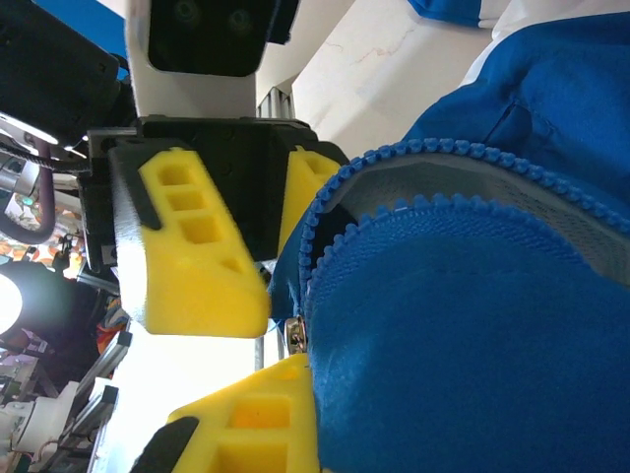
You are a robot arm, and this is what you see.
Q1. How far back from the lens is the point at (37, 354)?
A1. around 2.672 metres

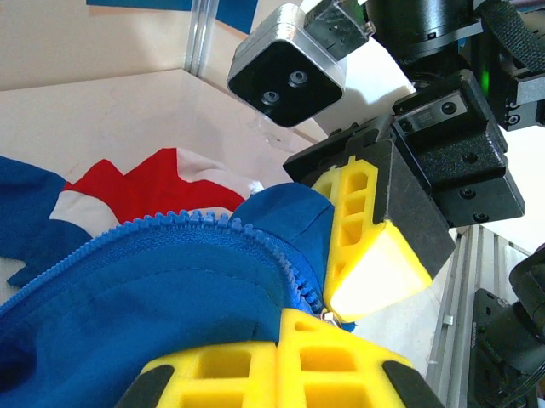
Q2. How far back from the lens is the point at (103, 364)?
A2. around 0.068 metres

